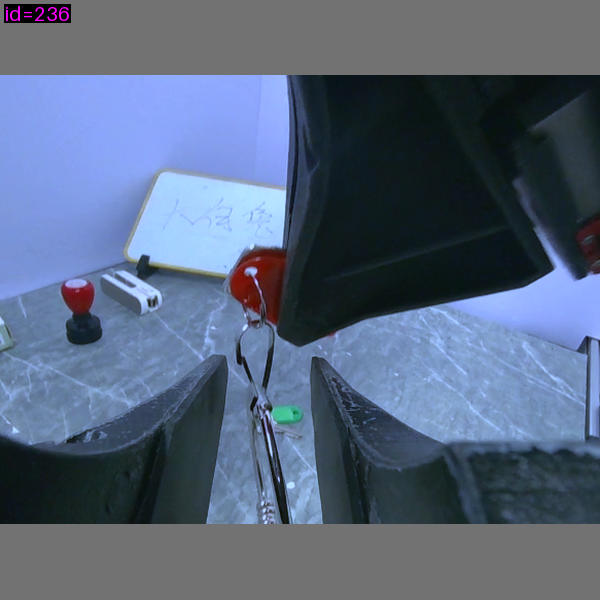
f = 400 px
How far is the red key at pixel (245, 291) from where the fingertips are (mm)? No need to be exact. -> roughly 40 mm
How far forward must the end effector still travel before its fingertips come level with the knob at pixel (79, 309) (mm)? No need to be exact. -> roughly 231 mm
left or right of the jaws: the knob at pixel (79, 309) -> left
